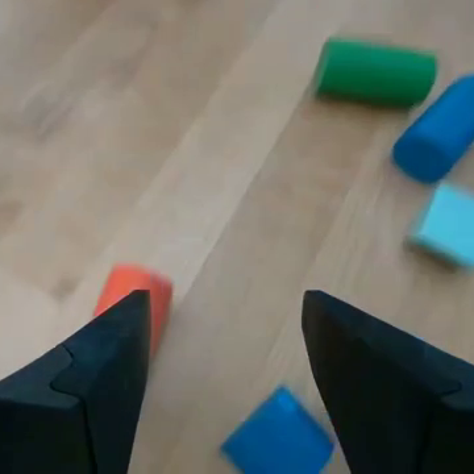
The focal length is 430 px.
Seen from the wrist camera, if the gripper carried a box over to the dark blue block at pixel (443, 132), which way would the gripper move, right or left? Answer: right
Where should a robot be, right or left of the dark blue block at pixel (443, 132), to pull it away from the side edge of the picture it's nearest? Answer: left
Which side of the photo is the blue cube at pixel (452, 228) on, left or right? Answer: right
